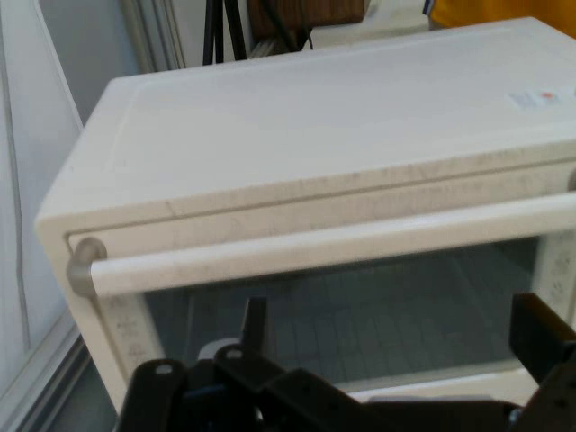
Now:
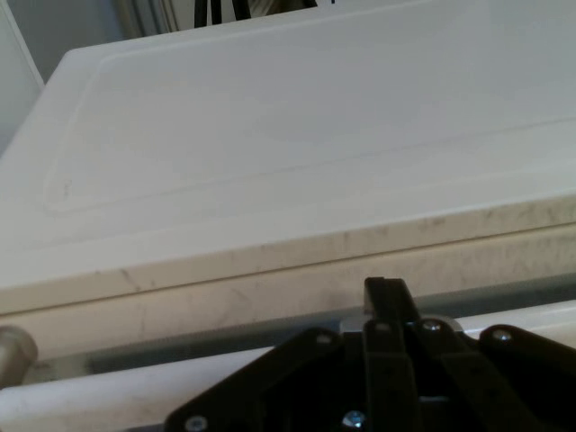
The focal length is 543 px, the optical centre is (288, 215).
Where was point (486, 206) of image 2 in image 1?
[385, 166]
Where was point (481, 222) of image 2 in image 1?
[383, 177]
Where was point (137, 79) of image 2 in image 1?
[165, 98]
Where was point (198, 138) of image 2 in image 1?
[210, 133]
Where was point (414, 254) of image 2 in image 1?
[343, 197]
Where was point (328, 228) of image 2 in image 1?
[290, 178]
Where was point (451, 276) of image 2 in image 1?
[367, 213]
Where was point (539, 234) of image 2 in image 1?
[419, 186]
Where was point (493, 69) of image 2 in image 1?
[411, 95]
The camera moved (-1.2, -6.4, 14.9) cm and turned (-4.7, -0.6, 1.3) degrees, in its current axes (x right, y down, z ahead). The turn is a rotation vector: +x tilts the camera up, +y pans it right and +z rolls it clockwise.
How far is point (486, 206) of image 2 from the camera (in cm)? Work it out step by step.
In image 1: (385, 166)
Lens distortion: small
With the camera's turn undone = (385, 166) rotated by (4.7, 0.6, -1.3) degrees = (390, 118)
Shift in x = 390 − 486 = -96 px
Pixels from centre = 390 − 288 = 102 px
Depth = (focal length × move right − pixels from centre × move ahead) / shift = (543 × (-1.2) − 102 × 14.9) / (-96) = (-651.6 − 1519.8) / (-96) = -2171.4 / (-96) = 22.6 cm
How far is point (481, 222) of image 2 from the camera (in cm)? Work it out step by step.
In image 1: (383, 177)
Lens distortion: small
With the camera's turn undone = (383, 177) rotated by (4.7, 0.6, -1.3) degrees = (388, 130)
Shift in x = 388 − 481 = -93 px
Pixels from centre = 388 − 288 = 100 px
Depth = (focal length × move right − pixels from centre × move ahead) / shift = (543 × (-1.2) − 100 × 14.9) / (-93) = (-651.6 − 1490) / (-93) = -2141.6 / (-93) = 23.0 cm
